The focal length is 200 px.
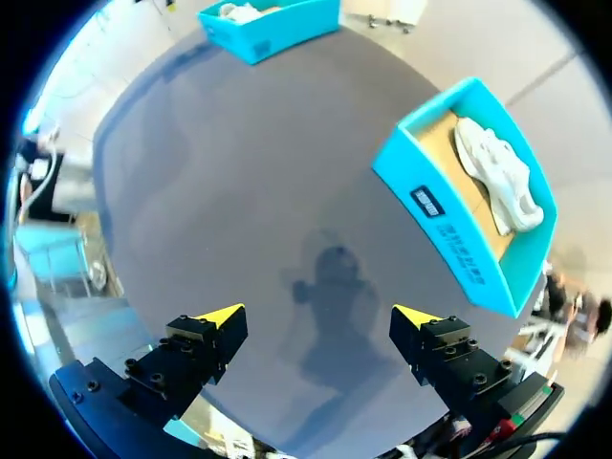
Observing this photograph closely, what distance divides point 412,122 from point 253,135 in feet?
0.947

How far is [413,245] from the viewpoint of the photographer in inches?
13.32

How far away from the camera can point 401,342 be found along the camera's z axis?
97mm

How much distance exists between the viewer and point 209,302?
332mm

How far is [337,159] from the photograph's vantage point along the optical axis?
0.345 metres

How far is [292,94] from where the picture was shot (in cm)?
35.2

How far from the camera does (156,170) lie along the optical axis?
1.128 feet

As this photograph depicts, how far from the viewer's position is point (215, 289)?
33.3 centimetres

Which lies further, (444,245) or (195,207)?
(195,207)

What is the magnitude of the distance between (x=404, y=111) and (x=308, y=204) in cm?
29.7

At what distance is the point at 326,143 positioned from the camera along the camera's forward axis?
346 mm

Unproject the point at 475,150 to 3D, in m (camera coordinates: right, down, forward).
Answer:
(0.312, -0.169, 0.285)

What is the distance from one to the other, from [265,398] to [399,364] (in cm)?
29.6

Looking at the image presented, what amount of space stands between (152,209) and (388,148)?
489 mm

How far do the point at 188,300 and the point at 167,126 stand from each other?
0.429 metres

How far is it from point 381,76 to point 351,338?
0.574 meters

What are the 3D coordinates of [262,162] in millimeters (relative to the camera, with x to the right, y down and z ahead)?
(-105, -135, 344)

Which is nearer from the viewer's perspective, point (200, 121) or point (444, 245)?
point (444, 245)

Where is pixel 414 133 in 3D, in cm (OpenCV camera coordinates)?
(17.5, -18.7, 30.6)

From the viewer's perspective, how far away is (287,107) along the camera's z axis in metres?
0.350
